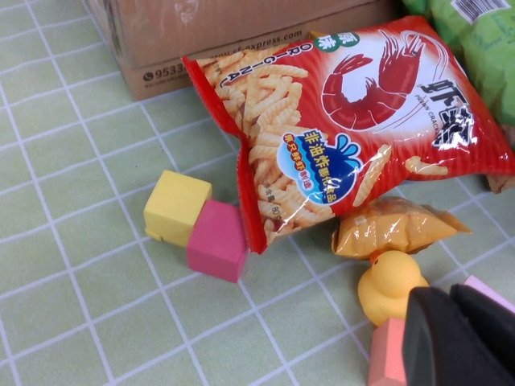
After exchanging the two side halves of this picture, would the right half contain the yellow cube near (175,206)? Yes.
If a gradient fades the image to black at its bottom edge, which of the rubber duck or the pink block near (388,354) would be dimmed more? The pink block.
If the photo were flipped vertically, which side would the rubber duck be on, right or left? Right.
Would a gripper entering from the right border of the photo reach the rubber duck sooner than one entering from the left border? Yes.
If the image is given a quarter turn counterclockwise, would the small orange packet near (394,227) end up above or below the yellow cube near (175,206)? Above.
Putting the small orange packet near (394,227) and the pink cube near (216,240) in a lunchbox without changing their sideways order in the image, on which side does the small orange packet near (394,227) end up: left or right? Right.
